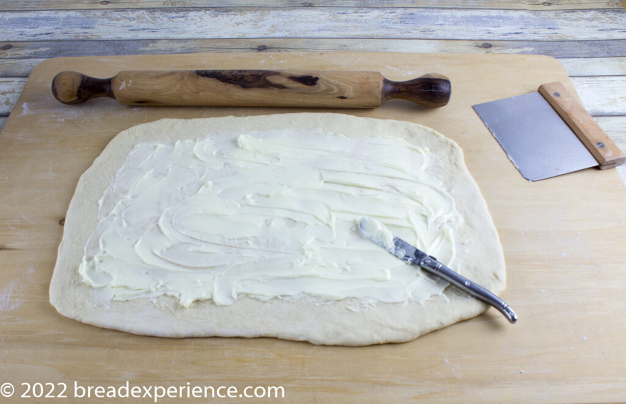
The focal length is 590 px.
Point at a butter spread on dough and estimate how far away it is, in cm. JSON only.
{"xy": [269, 219], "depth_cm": 53.2}
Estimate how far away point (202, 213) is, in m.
0.536
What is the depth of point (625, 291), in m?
0.506
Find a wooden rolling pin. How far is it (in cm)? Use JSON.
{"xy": [252, 88], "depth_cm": 63.0}
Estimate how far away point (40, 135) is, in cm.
63.1
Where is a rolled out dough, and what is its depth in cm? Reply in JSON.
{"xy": [279, 310], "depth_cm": 48.8}
